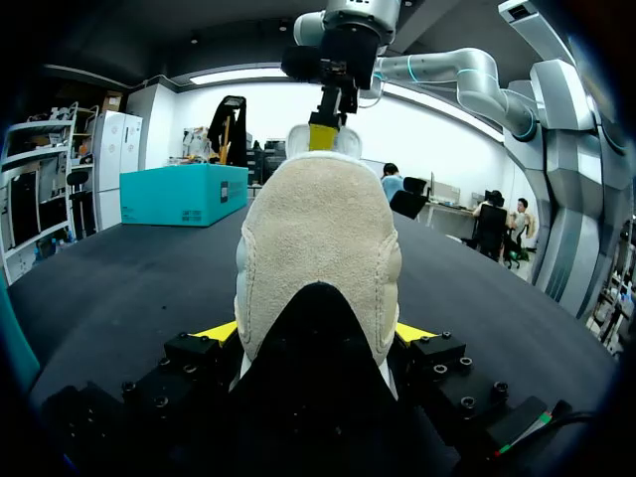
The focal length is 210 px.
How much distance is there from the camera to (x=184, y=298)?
0.173 meters

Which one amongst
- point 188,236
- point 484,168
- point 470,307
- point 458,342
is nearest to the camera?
point 458,342

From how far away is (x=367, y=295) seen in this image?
78 mm

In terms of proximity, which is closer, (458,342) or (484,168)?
(458,342)

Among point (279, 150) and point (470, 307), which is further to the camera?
point (279, 150)

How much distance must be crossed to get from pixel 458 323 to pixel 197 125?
387.8cm

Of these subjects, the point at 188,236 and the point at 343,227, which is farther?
the point at 188,236

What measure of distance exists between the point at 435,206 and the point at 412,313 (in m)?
3.211

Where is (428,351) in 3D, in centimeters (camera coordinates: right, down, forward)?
(4.2, 4.0, 6.3)

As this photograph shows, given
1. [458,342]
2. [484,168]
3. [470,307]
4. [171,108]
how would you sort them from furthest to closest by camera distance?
[484,168] > [171,108] > [470,307] > [458,342]

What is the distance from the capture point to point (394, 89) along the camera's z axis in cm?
242.7

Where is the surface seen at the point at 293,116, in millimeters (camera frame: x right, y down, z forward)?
(-345, -1923, 2765)

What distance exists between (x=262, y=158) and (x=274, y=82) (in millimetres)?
1420

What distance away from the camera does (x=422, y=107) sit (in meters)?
2.710

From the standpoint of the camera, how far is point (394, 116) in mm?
2782

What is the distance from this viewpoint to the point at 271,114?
273.4 centimetres

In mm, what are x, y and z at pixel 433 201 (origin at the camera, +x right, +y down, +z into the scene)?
(1875, -675, 2941)

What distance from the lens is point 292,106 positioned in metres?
2.717

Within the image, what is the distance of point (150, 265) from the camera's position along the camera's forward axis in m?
0.219

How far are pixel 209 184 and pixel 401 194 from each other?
1.897m

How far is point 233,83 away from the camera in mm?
2514

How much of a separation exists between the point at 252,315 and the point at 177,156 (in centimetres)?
389.8

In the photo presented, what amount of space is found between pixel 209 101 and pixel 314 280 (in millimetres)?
3885
